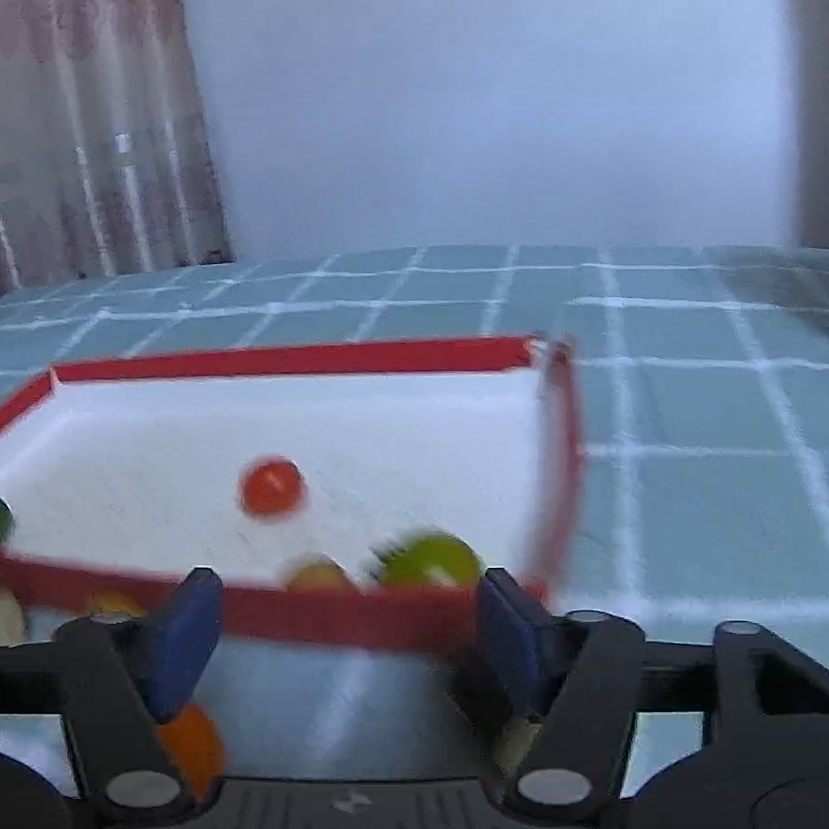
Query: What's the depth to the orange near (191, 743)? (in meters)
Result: 0.169 m
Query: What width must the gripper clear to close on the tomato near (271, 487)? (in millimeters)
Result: 30 mm
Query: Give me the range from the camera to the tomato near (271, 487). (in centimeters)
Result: 29.9 cm
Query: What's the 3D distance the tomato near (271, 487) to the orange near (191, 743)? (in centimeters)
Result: 14.1 cm
